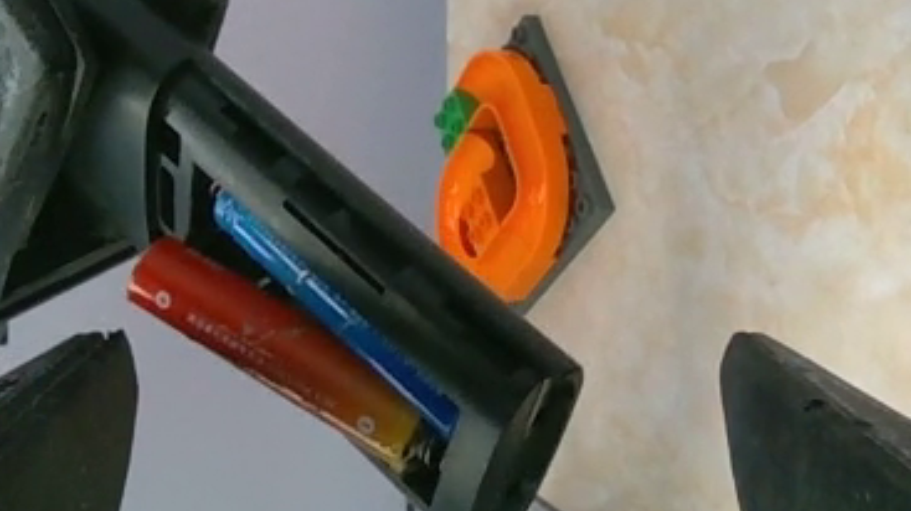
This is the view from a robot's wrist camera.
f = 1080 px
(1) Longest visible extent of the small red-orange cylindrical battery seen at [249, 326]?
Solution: Roughly 4.3 cm
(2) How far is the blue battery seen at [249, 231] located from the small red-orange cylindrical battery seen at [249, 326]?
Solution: Roughly 1.1 cm
